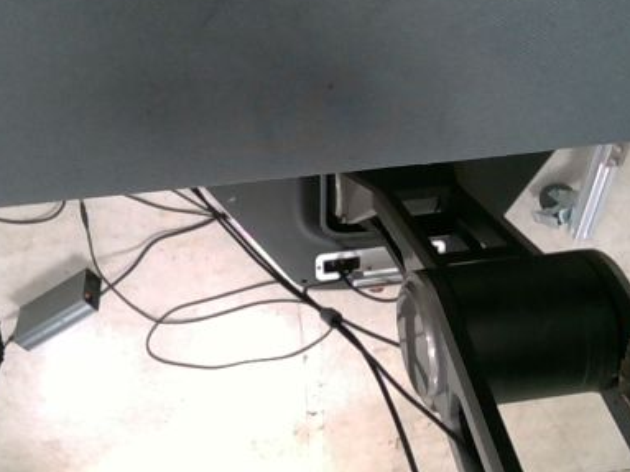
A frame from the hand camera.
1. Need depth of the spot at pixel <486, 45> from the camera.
approximately 21.5 centimeters
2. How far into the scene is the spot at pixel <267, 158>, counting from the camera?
approximately 22.7 centimeters
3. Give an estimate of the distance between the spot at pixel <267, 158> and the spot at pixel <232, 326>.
approximately 124.5 centimeters
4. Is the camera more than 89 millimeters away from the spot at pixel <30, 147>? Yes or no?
yes
